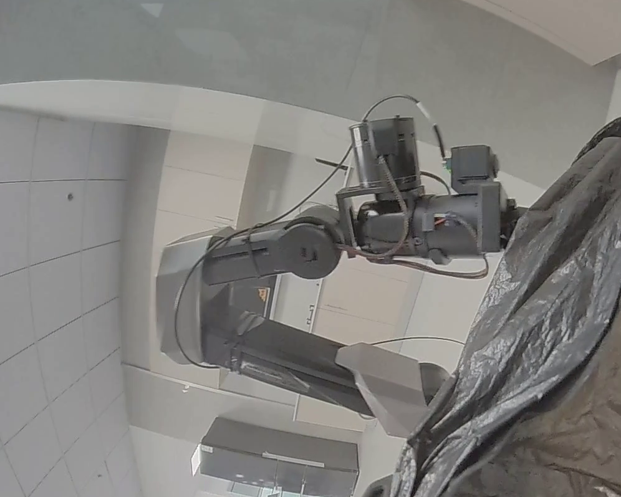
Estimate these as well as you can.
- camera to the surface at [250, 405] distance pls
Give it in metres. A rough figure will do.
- Roughly 3.1 m from the viewpoint.
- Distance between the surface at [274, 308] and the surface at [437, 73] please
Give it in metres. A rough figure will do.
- Estimated: 2.5 m.
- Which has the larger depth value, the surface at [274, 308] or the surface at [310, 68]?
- The surface at [274, 308].
